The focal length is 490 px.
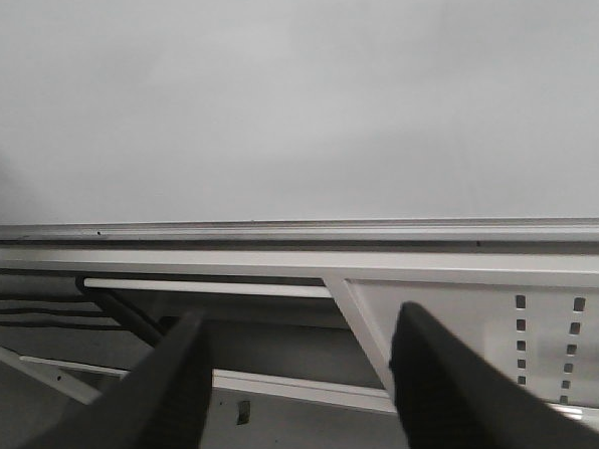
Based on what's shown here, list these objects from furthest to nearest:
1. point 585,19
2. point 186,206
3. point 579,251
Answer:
1. point 186,206
2. point 579,251
3. point 585,19

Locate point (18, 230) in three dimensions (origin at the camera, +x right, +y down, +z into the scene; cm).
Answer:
(-26.5, 0.5, 47.1)

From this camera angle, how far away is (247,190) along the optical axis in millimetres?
336

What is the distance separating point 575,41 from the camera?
0.659 feet

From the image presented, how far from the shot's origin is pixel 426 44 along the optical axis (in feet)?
0.71

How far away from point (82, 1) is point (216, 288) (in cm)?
30.0

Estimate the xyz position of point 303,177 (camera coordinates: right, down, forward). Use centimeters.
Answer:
(0.2, -3.0, 31.1)

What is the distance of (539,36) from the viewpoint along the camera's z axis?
0.665ft

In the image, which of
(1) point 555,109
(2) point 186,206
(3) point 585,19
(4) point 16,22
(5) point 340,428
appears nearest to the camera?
(3) point 585,19

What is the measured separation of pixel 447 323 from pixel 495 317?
0.04 m

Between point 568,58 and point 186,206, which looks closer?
point 568,58

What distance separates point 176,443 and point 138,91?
0.770 feet

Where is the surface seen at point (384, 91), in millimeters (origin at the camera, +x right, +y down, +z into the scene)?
(42, -66, 242)

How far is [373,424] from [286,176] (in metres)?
0.93

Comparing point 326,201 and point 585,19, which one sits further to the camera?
point 326,201

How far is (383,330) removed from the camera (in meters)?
0.48

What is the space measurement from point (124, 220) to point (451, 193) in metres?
0.26

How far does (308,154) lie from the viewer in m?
0.29

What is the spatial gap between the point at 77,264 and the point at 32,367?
2.137 feet

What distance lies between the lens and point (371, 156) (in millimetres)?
282

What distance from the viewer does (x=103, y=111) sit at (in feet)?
0.99

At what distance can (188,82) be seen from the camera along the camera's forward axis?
0.27m

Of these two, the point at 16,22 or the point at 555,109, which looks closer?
the point at 555,109
